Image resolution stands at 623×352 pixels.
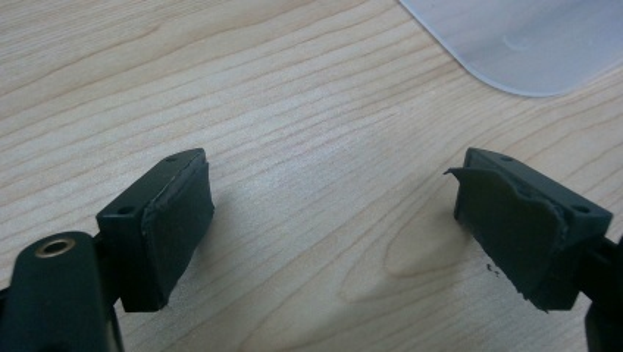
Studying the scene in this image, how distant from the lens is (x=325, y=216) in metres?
0.106

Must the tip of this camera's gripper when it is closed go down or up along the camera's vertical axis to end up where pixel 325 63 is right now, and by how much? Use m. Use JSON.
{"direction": "up", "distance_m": 0.048}

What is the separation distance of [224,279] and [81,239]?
44mm

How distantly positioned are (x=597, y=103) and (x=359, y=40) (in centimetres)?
9.7

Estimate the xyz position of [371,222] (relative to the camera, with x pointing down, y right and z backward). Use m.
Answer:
(0.015, 0.019, -0.105)

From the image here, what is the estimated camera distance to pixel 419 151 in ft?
0.378

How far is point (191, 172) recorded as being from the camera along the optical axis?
82 mm

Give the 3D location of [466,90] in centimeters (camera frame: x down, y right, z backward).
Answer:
(-3.4, 6.1, -12.6)

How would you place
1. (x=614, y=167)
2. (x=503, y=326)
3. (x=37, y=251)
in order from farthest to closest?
(x=614, y=167), (x=503, y=326), (x=37, y=251)

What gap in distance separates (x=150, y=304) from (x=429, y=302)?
76 millimetres

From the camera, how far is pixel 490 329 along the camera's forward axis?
0.304ft

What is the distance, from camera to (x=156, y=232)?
0.065 meters

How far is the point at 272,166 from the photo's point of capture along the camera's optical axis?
0.370ft

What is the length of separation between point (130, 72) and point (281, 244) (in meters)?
0.094

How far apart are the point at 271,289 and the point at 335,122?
6.3 centimetres

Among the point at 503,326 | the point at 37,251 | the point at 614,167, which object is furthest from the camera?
the point at 614,167

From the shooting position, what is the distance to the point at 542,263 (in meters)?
0.068

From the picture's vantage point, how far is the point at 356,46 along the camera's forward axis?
0.134m

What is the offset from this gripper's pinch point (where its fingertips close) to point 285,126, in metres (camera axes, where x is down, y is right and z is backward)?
(-0.020, -0.020, -0.008)

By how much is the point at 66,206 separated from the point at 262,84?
81mm

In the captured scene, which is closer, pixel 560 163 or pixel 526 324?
pixel 526 324

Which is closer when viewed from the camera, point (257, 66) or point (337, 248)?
point (337, 248)

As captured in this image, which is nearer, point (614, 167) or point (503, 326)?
point (503, 326)

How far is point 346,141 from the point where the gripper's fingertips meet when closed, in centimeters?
1.6

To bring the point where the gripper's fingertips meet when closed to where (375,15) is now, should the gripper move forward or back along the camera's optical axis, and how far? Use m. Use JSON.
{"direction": "forward", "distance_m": 0.030}

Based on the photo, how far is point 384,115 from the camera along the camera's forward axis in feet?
0.398

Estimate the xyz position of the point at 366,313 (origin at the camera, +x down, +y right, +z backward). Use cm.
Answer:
(4.1, 1.6, -9.4)
